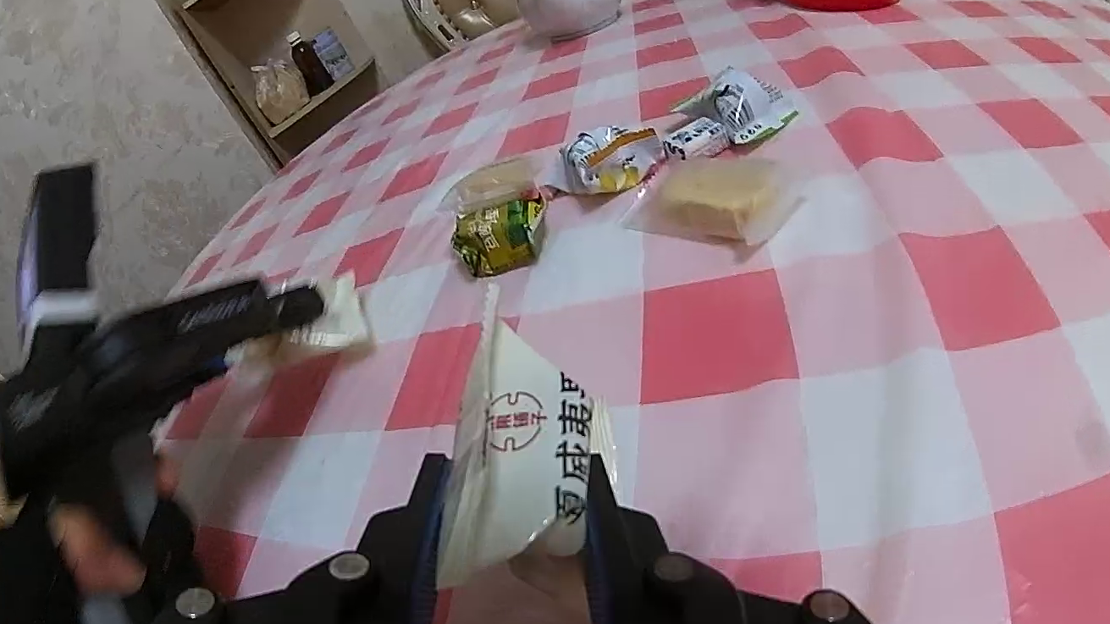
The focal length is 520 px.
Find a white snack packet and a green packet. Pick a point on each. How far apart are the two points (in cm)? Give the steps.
White snack packet: pixel (527, 434), depth ~ 11.4 cm
Green packet: pixel (494, 239), depth ~ 24.8 cm
Difference in the image plane ~ 7.0 cm
Depth difference = 24.8 - 11.4 = 13.4 cm
Total distance = sqrt(difference in the image plane**2 + depth difference**2) = sqrt(7.0**2 + 13.4**2) = 15.1 cm
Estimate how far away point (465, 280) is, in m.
0.270
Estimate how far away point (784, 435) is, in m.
0.138
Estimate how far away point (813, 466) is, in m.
0.127
